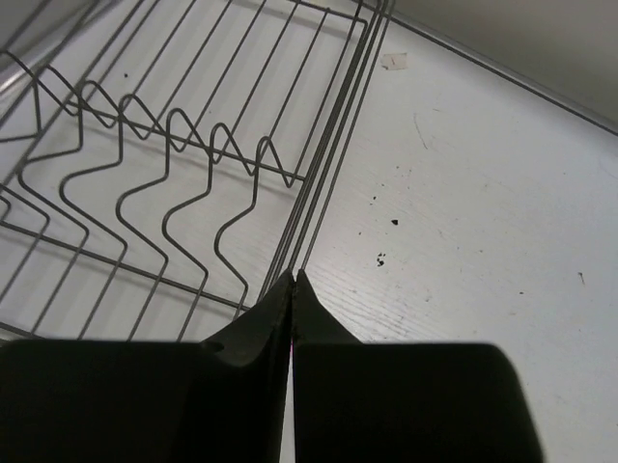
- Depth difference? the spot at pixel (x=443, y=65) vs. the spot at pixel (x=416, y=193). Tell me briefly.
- 0.059 m farther.
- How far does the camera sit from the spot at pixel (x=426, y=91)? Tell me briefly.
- Approximately 0.376 m.
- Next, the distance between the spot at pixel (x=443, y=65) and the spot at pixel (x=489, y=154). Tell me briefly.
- It comes to 0.112 m.
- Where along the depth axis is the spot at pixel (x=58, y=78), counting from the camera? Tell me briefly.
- Maybe 0.337 m.
